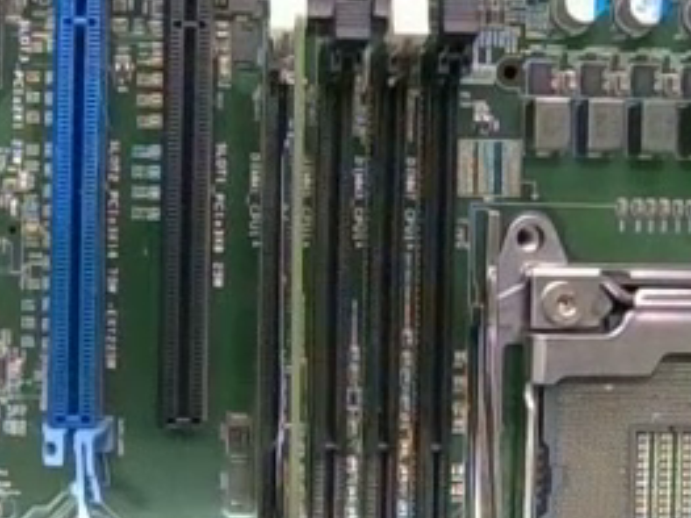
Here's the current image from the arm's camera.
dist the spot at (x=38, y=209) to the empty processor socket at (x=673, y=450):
5 inches
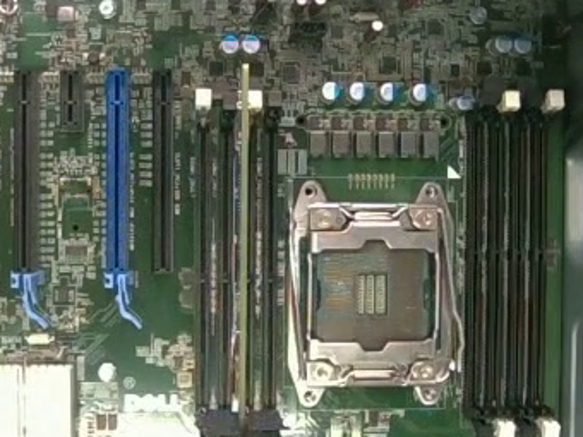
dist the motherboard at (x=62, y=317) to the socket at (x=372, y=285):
6 inches
